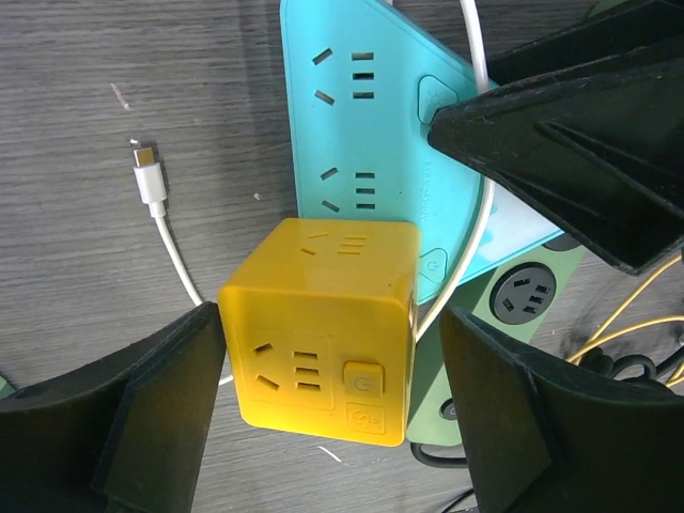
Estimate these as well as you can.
[request] narrower than 4 cm, the yellow cube at (x=316, y=307)? Yes or no?
[reply] no
[request] If I'm looking through this camera, how far away is the yellow cube at (x=316, y=307)? No need to be exact.
[reply] 12 cm
